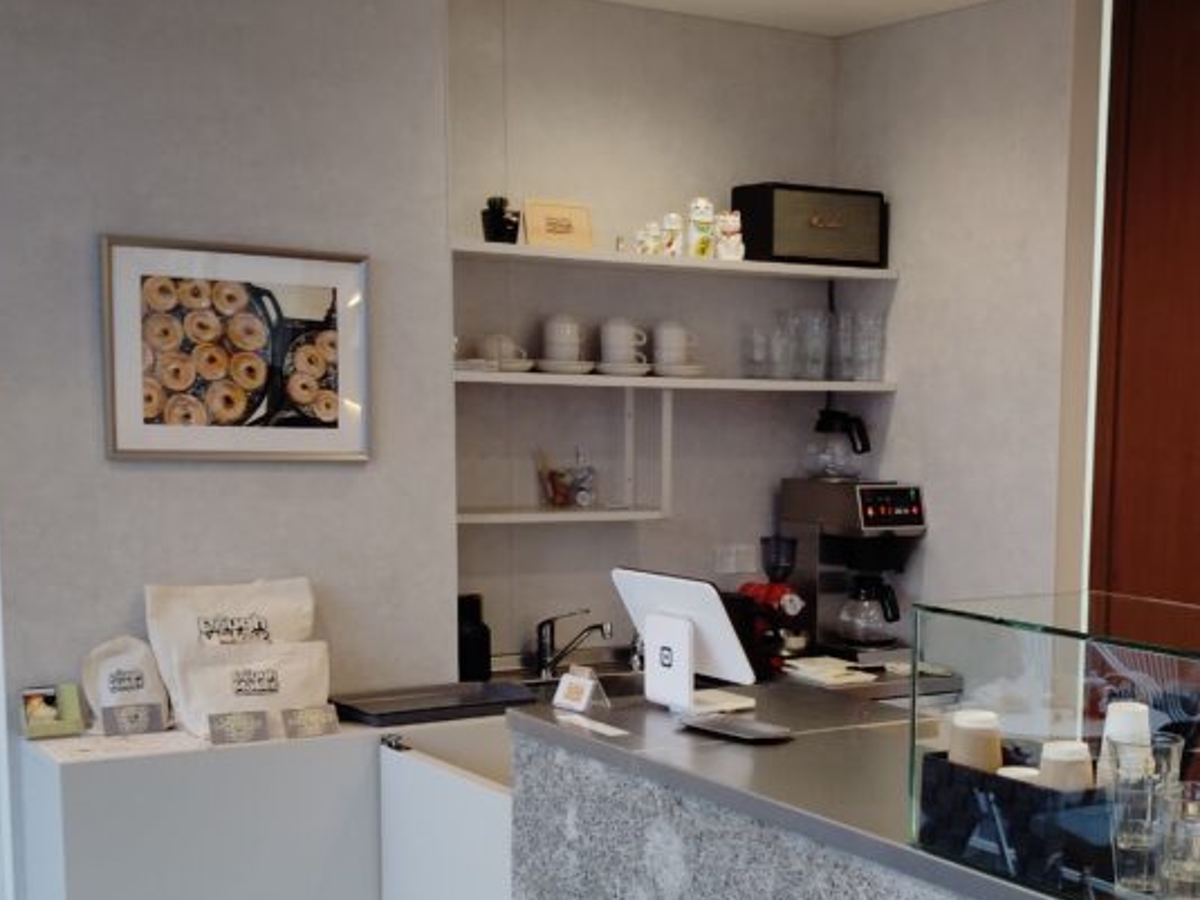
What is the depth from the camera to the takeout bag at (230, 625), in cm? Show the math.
Opposite edges: (145, 630), (317, 630)
Physical span across the line of sight ~ 34.6 cm
Span in pixels = 317 - 145 = 172 px
Focal length ~ 1860 px
Distance from the camera = focal length * physical span / span in pixels = 1860 * 34.6 / 172 = 374.2 cm
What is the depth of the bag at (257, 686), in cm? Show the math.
Opposite edges: (182, 699), (330, 686)
Physical span across the line of sight ~ 29.6 cm
Span in pixels = sqrt((330 - 182)**2 + (699 - 686)**2) = 149 px
Distance from the camera = focal length * physical span / span in pixels = 1860 * 29.6 / 149 = 369.5 cm
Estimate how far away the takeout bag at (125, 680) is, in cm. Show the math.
Opposite edges: (125, 636), (125, 736)
Physical span across the line of sight ~ 19.7 cm
Span in pixels = 736 - 636 = 100 px
Distance from the camera = focal length * physical span / span in pixels = 1860 * 19.7 / 100 = 366.4 cm
